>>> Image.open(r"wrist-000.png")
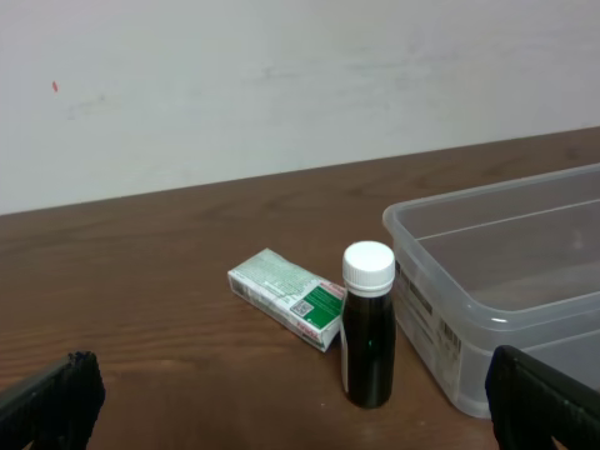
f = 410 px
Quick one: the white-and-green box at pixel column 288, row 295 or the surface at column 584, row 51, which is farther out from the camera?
The surface at column 584, row 51 is the farther one.
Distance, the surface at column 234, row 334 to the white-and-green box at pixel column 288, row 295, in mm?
It comes to 58 mm.
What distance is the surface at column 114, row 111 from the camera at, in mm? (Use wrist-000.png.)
About 542 mm.
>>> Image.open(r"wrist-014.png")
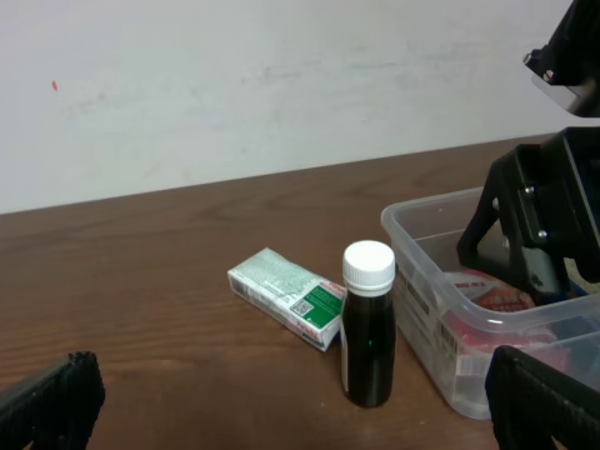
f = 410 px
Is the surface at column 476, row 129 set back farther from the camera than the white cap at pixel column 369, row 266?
Yes.
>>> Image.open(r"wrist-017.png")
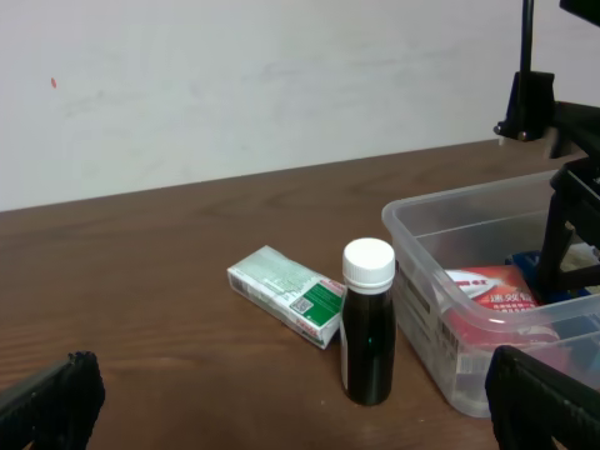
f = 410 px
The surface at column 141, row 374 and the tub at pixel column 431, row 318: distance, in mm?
My estimate is 218 mm.
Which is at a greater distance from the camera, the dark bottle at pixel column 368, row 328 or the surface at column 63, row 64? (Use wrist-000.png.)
The more distant is the surface at column 63, row 64.
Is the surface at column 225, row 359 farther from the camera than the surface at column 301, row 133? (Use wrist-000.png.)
No.
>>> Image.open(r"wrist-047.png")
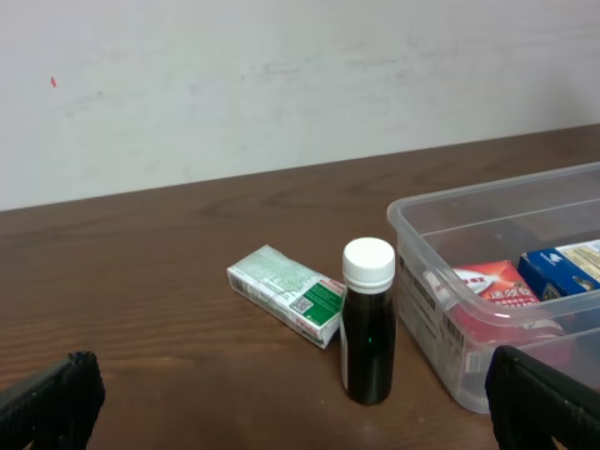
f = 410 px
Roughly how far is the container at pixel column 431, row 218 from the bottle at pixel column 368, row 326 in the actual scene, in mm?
The distance is about 121 mm.
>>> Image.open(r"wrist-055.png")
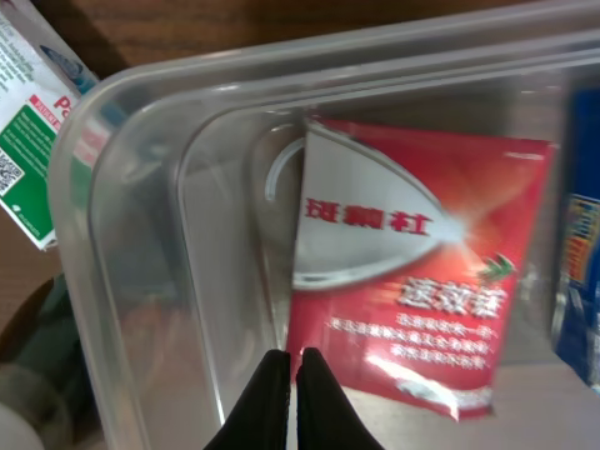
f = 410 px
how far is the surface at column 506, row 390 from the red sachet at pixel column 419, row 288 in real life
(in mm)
Straight line: 92 mm.
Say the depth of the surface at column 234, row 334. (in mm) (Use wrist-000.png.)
It's about 342 mm away.
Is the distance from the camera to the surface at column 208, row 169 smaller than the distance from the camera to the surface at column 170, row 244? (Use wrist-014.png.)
No.
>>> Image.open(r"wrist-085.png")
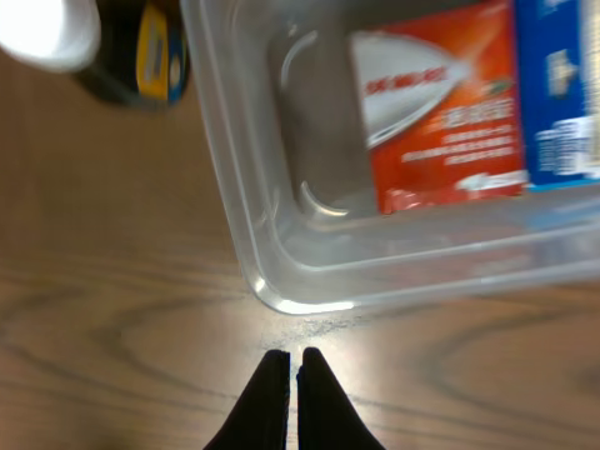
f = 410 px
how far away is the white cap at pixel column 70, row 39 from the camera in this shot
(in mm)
Approximately 126 mm.
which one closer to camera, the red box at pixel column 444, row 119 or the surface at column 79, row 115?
The red box at pixel column 444, row 119, I think.
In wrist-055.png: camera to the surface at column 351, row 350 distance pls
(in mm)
Close to 123 mm.
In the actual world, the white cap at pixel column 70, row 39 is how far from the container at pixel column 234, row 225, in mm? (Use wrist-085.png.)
~130 mm
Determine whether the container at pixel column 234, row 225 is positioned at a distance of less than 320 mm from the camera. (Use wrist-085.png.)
Yes.
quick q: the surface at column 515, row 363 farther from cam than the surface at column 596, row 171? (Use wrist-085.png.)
Yes.
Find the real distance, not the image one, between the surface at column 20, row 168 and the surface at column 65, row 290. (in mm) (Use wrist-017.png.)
Somewhere around 261 mm.
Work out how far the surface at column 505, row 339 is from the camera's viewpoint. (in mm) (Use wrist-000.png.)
218 mm or so.
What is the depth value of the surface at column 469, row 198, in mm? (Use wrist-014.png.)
About 324 mm.
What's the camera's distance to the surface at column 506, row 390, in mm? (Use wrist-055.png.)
The surface at column 506, row 390 sits about 173 mm away.
